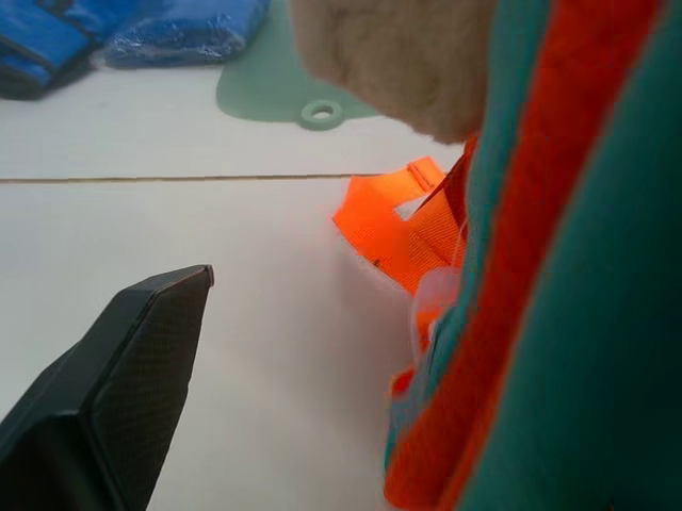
the spot at pixel (55,371) depth (from camera) - 6.2 centimetres
Euclidean the spot at pixel (161,361)–the spot at pixel (55,371) - 1.6 centimetres
depth reading for the spot at pixel (161,361) - 7.2 centimetres
the spot at pixel (96,399) depth estimate - 5.7 centimetres
closest to lens, the spot at pixel (637,214) or the spot at pixel (124,367) - the spot at pixel (637,214)
the spot at pixel (124,367) / the spot at pixel (87,363) distance - 0.5 centimetres
lens-to-spot at pixel (87,363) distance - 6.1 centimetres
